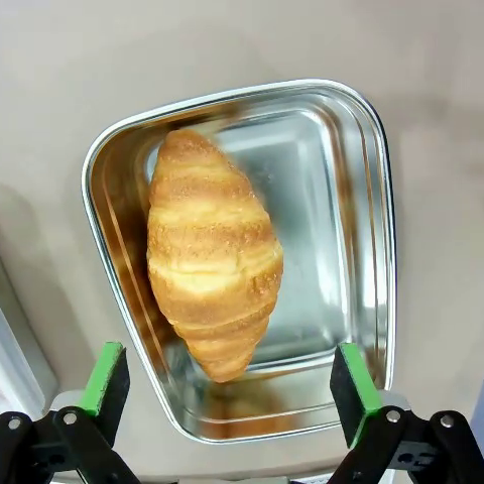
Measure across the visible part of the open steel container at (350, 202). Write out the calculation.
True span ~ 13.1 cm
Opposite edges: (112, 292), (395, 237)
Span in the image = sqrt((395 - 112)**2 + (292 - 237)**2) = 288 px
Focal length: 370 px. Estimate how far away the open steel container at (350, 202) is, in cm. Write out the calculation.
Depth = focal length * true span / span in the image = 370 * 13.1 / 288 = 16.8 cm
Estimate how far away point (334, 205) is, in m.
0.198
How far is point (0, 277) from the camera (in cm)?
21.4
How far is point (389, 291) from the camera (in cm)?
16.3
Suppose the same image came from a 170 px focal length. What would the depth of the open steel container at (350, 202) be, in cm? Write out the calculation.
Depth = focal length * true span / span in the image = 170 * 13.1 / 288 = 7.7 cm
